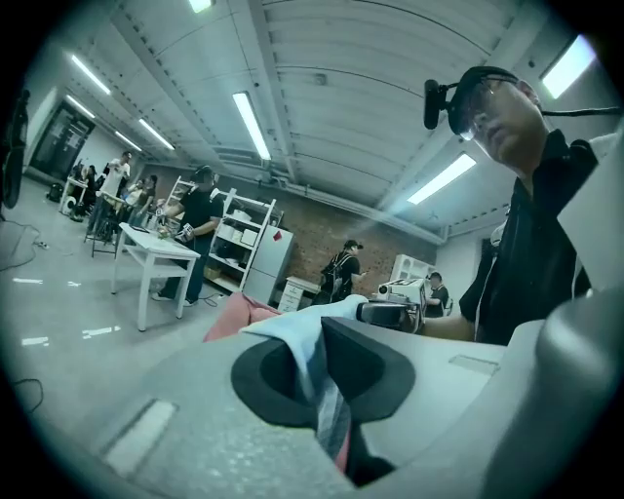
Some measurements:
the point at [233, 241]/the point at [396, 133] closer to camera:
The point at [396, 133].
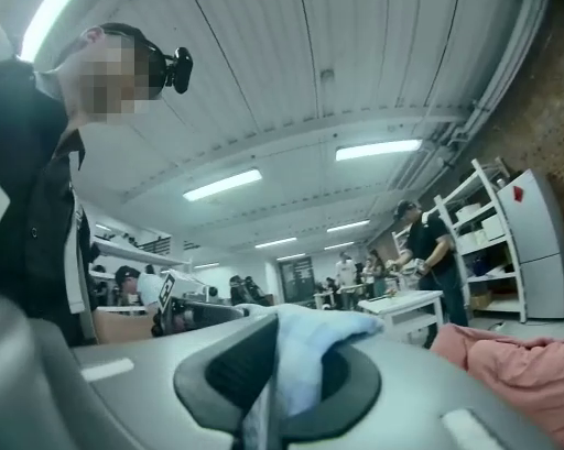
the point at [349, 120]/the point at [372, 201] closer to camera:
The point at [349, 120].
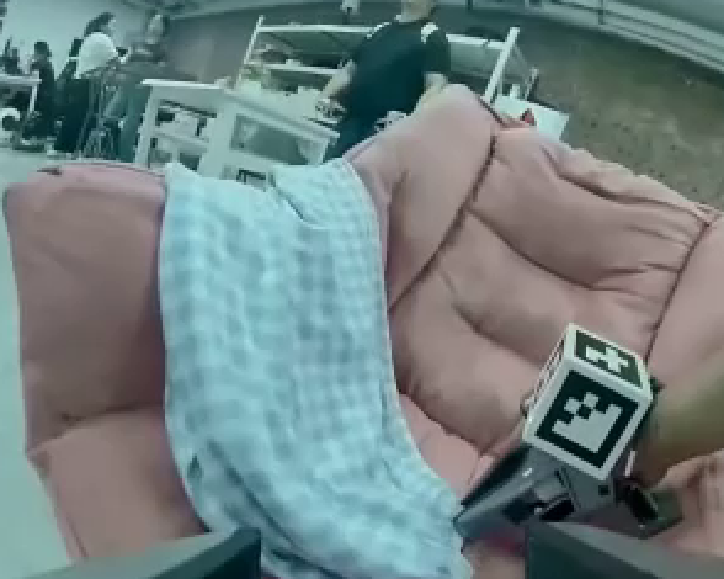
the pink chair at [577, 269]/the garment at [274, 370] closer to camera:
The garment.
